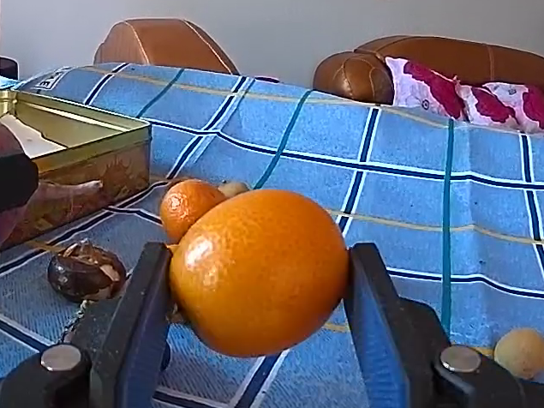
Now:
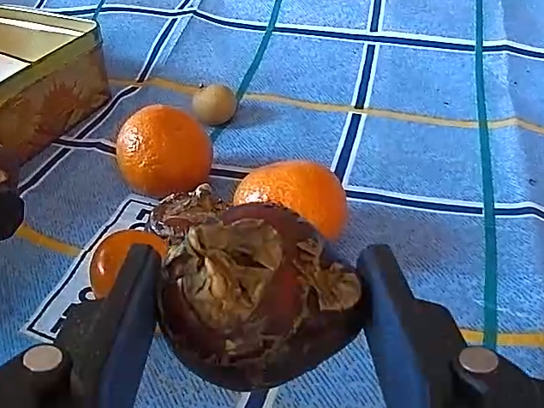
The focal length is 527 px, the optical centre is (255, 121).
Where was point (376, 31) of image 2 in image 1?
[365, 161]
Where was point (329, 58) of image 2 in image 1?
[325, 178]
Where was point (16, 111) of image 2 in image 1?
[78, 171]
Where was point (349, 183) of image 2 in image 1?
hidden
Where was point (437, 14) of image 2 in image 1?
[415, 150]
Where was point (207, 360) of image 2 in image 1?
moved
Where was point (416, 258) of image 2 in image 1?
hidden
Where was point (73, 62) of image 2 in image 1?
[124, 146]
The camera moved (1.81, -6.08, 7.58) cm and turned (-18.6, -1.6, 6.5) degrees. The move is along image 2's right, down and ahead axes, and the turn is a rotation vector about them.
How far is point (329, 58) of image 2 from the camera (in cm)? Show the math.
Match in image 1: (325, 178)
Lens distortion: small
Without the rotation = (325, 178) rotated by (18.6, 1.6, -6.5) degrees = (338, -4)
Disparity in y = -4 - 58 = -62 px
Pixels from centre = -4 - 121 = -125 px
Depth = (focal length × move down - pixels from centre × move ahead) / disparity = (527 × (-6.08) - (-125) × 7.58) / (-62) = (-3204.16 - (-947.5)) / (-62) = -2256.66 / (-62) = 36.4 cm
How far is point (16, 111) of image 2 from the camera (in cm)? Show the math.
Match in image 1: (78, 171)
Lens distortion: too large to triangulate
Depth by eye ≈ 27.1 cm
